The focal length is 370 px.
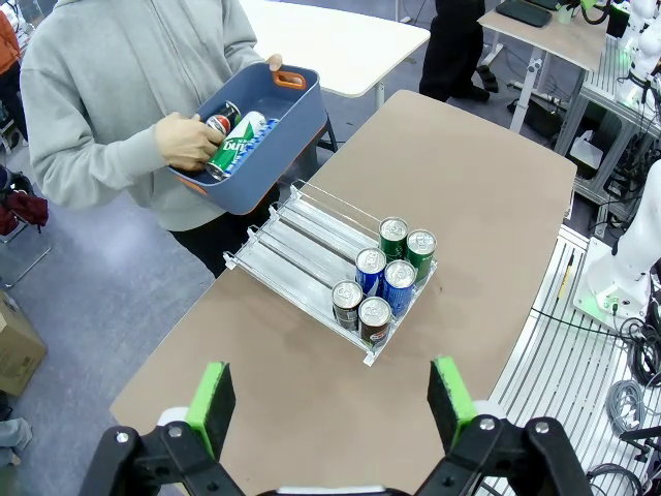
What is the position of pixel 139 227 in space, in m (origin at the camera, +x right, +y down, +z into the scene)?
(-1.152, -0.140, 2.029)

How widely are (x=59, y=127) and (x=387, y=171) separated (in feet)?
2.42

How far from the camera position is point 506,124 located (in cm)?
226.3

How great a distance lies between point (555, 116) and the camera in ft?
7.33

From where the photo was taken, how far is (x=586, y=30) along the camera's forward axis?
139.0 centimetres

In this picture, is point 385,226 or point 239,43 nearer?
point 385,226

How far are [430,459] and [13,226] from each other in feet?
8.17

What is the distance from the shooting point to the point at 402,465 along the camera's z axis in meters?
0.56

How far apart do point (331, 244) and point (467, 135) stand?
0.51 meters

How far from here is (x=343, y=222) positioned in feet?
2.73

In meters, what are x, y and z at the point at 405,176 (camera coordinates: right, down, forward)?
(0.182, -0.184, 0.890)

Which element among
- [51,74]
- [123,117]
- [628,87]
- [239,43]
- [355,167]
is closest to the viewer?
[51,74]

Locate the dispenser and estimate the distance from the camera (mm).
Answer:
(301, 243), 806 mm

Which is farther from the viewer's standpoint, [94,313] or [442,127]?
[94,313]

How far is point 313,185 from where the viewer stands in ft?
2.93

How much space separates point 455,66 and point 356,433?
205.7 cm

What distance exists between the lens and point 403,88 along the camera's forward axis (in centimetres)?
253.9

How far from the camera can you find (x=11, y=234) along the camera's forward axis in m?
2.14
